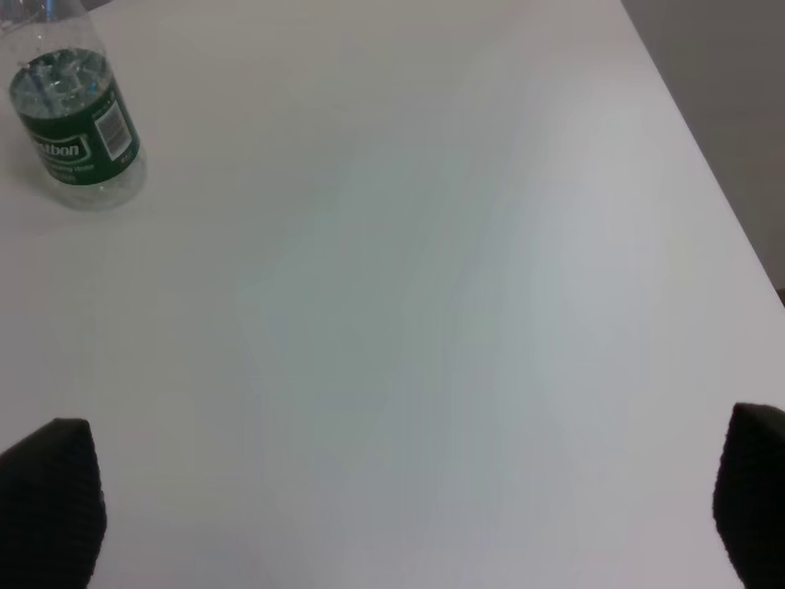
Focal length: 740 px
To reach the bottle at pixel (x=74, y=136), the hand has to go left.
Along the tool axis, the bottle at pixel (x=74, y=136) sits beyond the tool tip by 32 centimeters.
